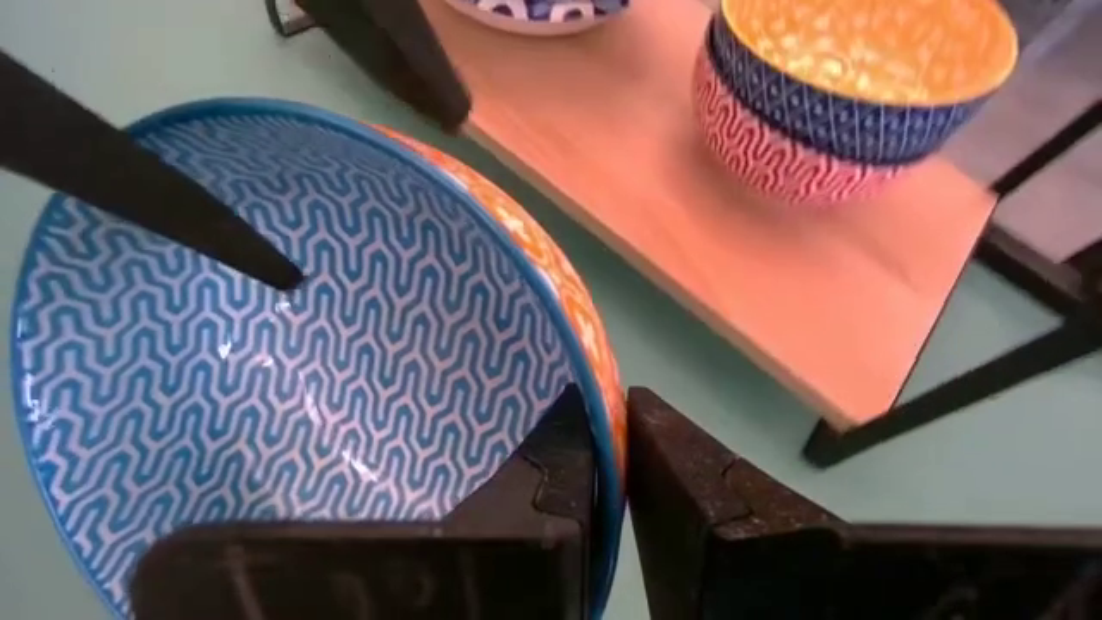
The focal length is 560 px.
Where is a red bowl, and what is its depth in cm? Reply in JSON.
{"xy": [801, 178], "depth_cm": 26.1}
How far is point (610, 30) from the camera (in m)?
0.347
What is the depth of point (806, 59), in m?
0.274
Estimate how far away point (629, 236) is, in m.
0.273
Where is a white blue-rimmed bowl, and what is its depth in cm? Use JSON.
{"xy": [228, 402], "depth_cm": 14.2}
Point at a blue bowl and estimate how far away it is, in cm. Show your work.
Position in the image: (882, 135)
Edge pixels: (716, 66), (949, 137)
Apparent size = √((949 - 716)² + (137 - 66)²) = 244 px
Real size ≈ 10.4 cm
Distance from the camera = focal length · real size / apparent size = 560 · 10.4 / 244 = 23.9 cm
